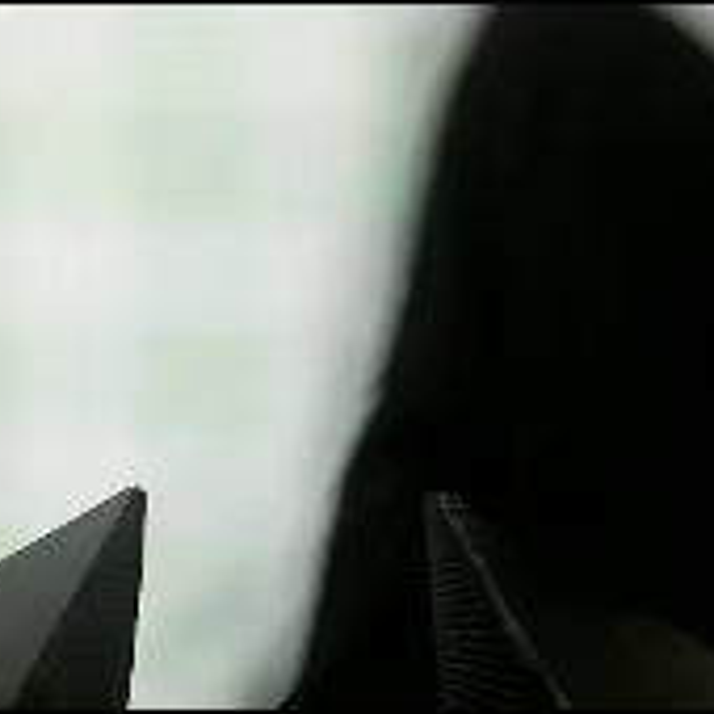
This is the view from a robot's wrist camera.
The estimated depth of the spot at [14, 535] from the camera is 335mm.
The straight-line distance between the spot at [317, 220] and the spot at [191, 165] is 46mm.
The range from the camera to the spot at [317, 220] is 340mm.
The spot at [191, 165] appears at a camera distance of 333mm.
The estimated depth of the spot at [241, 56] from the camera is 330mm.
